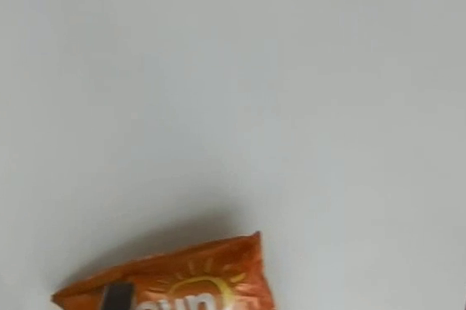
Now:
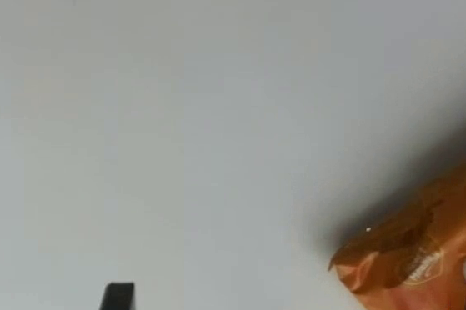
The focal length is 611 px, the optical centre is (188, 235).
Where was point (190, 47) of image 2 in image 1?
out of view
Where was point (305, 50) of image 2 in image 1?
out of view
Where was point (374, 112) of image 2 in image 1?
out of view
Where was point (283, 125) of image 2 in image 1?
out of view
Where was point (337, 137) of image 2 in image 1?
out of view
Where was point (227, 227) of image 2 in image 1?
out of view
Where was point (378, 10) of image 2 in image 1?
out of view
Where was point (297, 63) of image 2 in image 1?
out of view
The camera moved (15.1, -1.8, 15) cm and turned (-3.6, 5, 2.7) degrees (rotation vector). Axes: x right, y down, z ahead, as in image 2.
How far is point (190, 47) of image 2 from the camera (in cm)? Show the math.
Same point in image 1: out of view, so can't triangulate
Estimated depth ≈ 23.7 cm
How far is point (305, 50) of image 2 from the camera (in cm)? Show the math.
Same point in image 1: out of view, so can't triangulate
Estimated depth ≈ 24.3 cm
